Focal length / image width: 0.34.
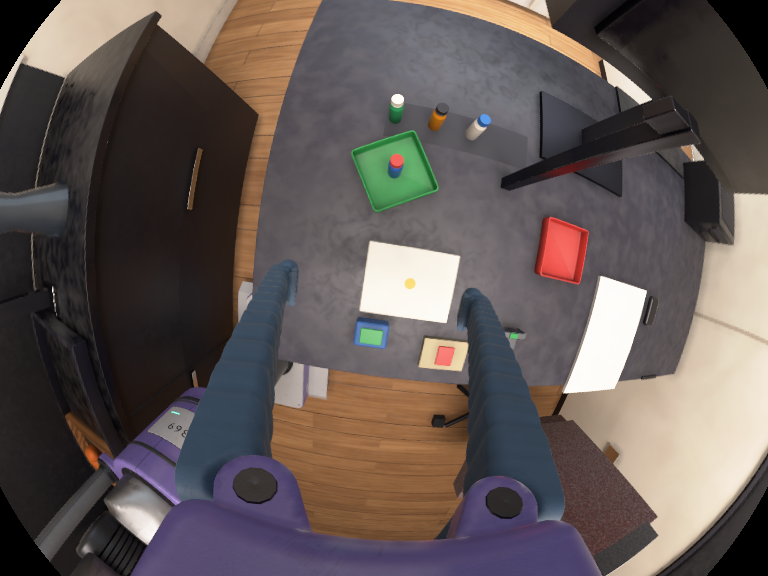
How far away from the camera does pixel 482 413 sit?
90 mm

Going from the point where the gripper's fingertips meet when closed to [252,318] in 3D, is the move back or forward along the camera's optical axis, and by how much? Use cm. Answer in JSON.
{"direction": "back", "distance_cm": 17.5}

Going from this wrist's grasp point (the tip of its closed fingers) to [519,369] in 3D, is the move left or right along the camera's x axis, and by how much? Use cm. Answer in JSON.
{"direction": "right", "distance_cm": 7.4}

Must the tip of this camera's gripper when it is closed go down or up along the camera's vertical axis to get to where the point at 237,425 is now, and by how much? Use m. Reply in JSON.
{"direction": "down", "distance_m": 0.032}

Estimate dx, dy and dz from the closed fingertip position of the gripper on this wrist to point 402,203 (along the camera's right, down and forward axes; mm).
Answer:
(40, -165, 170)

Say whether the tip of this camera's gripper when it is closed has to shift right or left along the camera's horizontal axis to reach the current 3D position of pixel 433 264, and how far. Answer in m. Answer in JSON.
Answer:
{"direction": "right", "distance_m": 0.102}

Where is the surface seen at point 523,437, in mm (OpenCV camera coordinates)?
(45, 48, 66)

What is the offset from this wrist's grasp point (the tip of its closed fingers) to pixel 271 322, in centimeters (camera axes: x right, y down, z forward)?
(-5.5, 1.3, -17.2)

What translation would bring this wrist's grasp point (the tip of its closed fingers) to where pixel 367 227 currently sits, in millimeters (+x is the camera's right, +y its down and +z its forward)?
(-27, -123, 192)

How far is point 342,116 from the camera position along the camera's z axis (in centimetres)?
44.8

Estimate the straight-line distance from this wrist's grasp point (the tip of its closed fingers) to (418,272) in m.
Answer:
0.215

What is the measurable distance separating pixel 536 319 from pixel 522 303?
6.2cm

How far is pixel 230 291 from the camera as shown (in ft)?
4.055

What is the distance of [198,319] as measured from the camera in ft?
3.144

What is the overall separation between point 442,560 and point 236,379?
0.080 metres

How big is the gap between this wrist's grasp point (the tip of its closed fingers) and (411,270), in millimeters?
210

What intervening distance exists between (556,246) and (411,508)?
2.321 m

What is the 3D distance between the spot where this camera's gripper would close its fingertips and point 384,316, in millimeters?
234

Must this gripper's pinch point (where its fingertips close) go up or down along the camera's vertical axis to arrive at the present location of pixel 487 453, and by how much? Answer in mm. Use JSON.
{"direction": "down", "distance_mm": 46}

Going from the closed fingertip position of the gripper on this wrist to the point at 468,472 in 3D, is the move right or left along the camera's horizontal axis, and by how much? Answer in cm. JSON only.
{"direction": "right", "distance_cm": 3.6}
